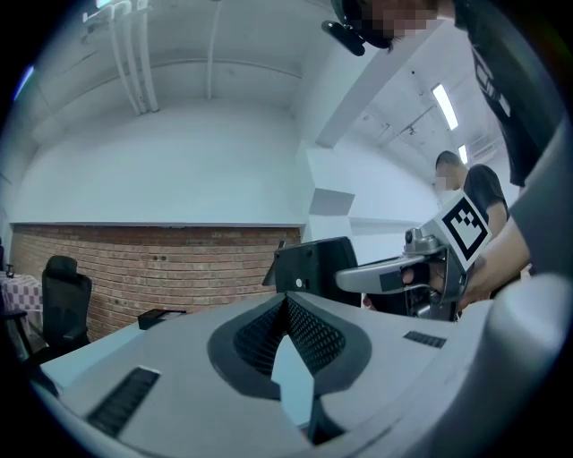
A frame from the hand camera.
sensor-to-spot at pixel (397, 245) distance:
161 centimetres
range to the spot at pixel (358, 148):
177 centimetres
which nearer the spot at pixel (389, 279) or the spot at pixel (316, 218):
the spot at pixel (389, 279)
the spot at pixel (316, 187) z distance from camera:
91 centimetres
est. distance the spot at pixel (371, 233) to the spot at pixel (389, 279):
162 centimetres
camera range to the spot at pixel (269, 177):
106 centimetres
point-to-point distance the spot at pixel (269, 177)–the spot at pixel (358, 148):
166 centimetres
